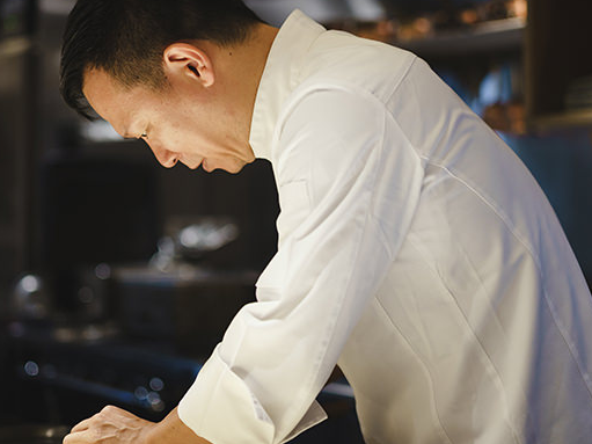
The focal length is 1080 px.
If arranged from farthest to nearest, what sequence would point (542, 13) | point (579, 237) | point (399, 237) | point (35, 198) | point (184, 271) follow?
point (35, 198)
point (184, 271)
point (579, 237)
point (542, 13)
point (399, 237)

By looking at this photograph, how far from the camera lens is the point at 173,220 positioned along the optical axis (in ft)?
17.3

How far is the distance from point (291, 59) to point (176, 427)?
1.60ft

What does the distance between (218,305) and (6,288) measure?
1651 mm

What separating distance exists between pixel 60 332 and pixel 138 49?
3.04 m

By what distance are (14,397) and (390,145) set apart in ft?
12.3

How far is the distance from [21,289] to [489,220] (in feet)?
12.3

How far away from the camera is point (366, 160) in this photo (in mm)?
1227

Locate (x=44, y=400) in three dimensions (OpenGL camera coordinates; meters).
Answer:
(-1.02, -0.72, -4.46)

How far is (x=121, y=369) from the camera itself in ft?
12.5

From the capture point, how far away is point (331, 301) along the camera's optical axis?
1193mm

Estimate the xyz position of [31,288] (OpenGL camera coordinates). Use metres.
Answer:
(-1.14, -0.28, -4.72)

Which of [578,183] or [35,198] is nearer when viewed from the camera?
[578,183]

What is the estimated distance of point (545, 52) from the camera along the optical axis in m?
2.68

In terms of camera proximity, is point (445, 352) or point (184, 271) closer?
point (445, 352)

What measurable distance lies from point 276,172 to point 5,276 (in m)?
4.03

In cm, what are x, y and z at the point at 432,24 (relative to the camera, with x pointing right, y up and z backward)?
(48, 69, -375)

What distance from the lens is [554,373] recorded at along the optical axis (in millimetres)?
1352

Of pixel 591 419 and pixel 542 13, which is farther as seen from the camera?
pixel 542 13

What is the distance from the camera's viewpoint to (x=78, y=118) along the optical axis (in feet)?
17.0

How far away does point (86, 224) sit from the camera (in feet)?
16.9

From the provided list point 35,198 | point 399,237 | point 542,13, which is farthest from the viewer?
point 35,198

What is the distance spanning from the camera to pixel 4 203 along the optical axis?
5156 mm
